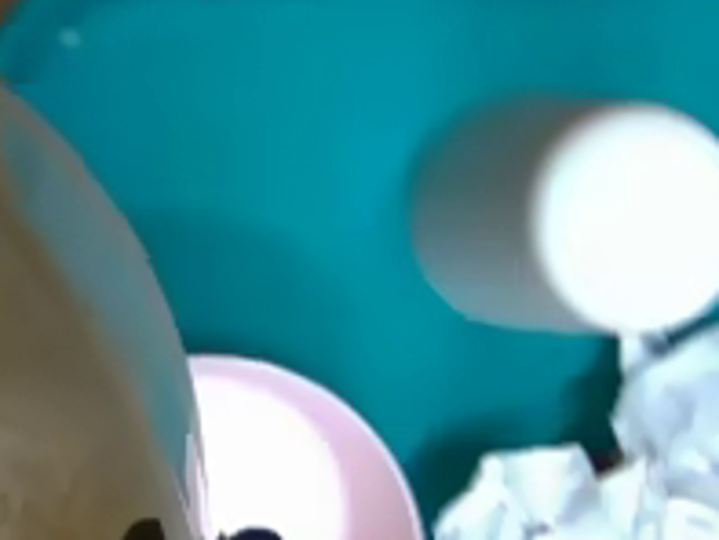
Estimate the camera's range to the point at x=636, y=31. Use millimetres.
385 millimetres, roughly.
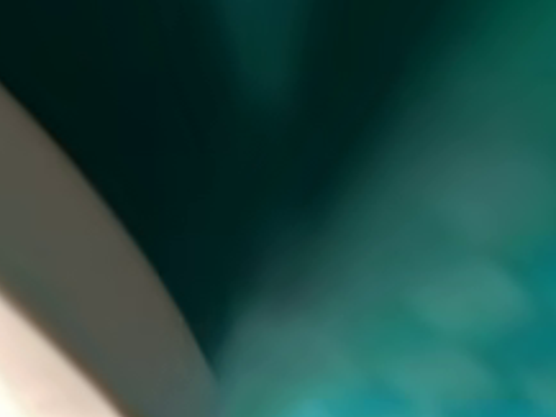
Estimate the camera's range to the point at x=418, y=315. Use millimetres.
101 millimetres, roughly.
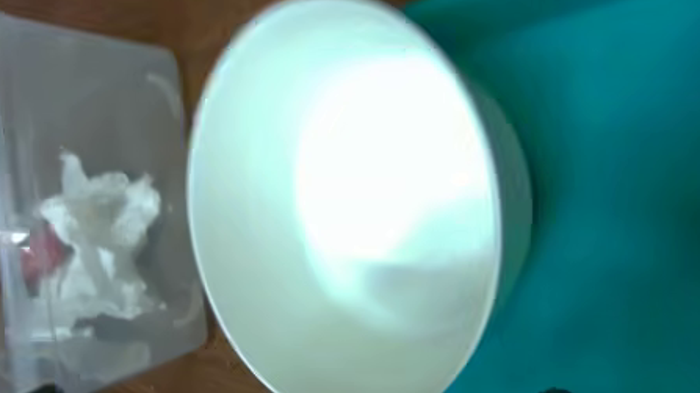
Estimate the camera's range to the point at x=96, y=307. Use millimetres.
236 millimetres, roughly.
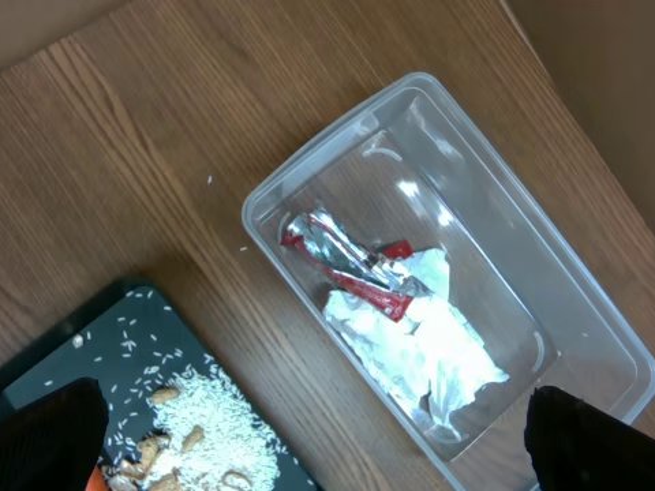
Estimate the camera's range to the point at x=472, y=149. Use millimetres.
349 millimetres, roughly.
